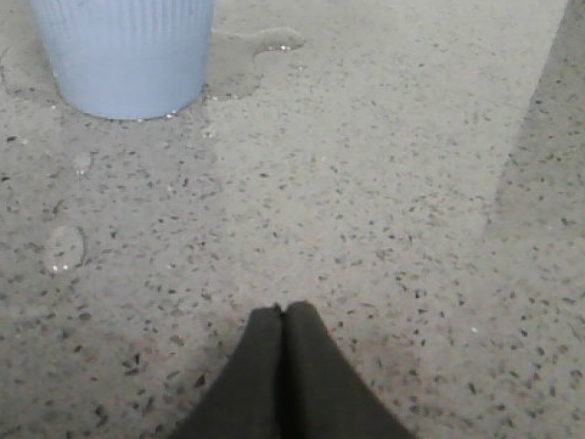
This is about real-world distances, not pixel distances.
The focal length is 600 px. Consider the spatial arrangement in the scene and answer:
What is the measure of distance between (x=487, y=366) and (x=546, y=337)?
0.075 feet

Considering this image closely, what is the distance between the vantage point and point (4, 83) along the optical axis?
23.3 centimetres

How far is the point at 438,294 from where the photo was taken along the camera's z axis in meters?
0.18

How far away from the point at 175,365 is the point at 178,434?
8.5cm

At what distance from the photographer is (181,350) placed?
0.15 metres

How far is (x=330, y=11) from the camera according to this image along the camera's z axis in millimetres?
321

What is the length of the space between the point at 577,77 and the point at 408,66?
0.09 metres

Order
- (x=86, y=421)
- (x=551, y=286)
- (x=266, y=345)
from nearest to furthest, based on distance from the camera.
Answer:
(x=266, y=345) < (x=86, y=421) < (x=551, y=286)

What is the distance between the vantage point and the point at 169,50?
0.21 meters

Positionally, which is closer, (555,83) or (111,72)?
(111,72)

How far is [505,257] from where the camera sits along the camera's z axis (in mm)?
196

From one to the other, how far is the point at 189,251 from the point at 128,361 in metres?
0.04

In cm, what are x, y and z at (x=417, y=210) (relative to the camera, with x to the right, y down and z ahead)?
(4.3, -0.3, 20.8)

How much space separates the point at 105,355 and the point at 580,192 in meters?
0.18

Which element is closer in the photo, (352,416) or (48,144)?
(352,416)

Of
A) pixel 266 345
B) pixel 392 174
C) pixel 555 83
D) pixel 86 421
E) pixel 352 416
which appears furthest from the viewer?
pixel 555 83

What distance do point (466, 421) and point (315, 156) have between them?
10.7 centimetres

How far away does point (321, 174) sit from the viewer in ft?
0.71

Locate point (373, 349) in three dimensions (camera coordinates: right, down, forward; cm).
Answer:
(2.2, 3.5, 16.4)

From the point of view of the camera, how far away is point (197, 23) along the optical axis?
0.690ft

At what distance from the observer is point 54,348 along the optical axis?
0.496 ft

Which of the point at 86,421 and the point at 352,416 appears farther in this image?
the point at 86,421

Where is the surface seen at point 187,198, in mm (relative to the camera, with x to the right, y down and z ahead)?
(-35, -7, 197)
